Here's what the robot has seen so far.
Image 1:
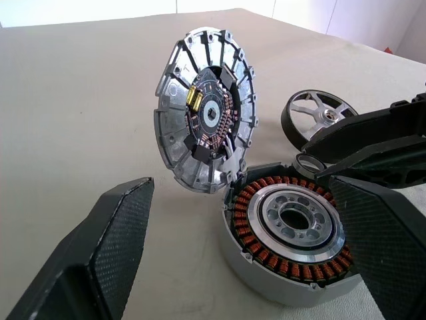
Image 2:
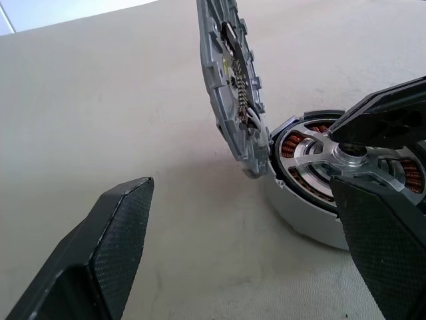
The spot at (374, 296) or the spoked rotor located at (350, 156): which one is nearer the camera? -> spot at (374, 296)
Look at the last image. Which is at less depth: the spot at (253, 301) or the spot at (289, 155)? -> spot at (253, 301)
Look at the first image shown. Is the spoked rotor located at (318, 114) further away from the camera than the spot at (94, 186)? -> yes
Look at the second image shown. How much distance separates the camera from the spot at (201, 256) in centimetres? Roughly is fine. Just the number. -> 14
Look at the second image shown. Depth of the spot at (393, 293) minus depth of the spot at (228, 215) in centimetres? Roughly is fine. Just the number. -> -9
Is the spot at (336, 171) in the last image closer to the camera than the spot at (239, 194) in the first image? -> yes
